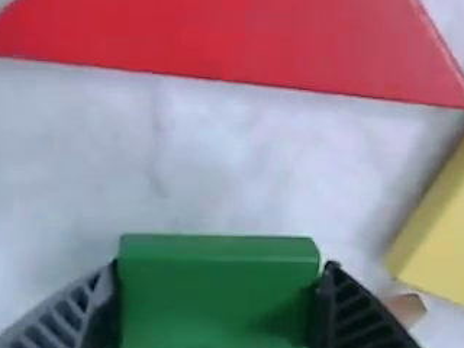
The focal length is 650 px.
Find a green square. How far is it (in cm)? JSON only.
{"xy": [215, 306], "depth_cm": 11.5}
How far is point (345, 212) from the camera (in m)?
0.140
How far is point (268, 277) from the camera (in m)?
0.113
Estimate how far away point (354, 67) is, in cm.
11.6
